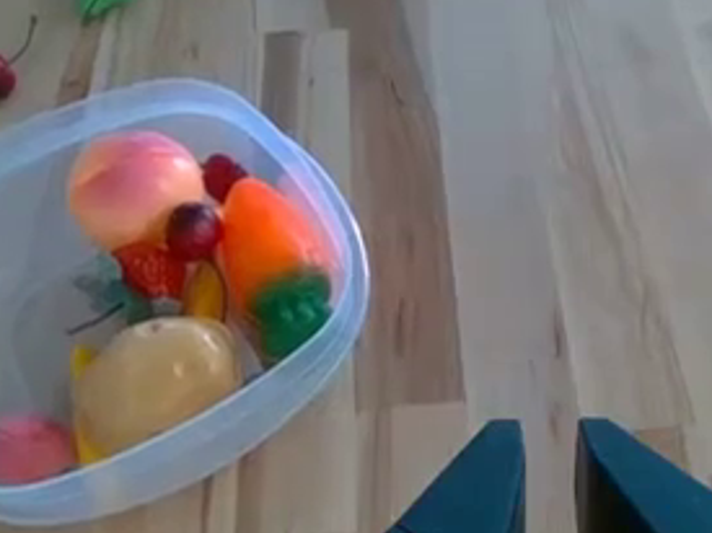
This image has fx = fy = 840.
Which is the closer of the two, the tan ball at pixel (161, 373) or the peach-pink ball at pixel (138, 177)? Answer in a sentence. Between the peach-pink ball at pixel (138, 177) and the tan ball at pixel (161, 373), the nearer to the camera turns out to be the tan ball.
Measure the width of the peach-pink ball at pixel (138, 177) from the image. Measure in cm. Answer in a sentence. Measured across, the peach-pink ball at pixel (138, 177) comes to 5.2 cm.
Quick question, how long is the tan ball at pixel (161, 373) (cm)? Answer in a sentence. The object referred to as the tan ball at pixel (161, 373) is roughly 5.8 cm long.
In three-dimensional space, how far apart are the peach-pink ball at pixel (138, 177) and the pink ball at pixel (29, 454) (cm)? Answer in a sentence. A straight line from the peach-pink ball at pixel (138, 177) to the pink ball at pixel (29, 454) would be 11.4 cm long.
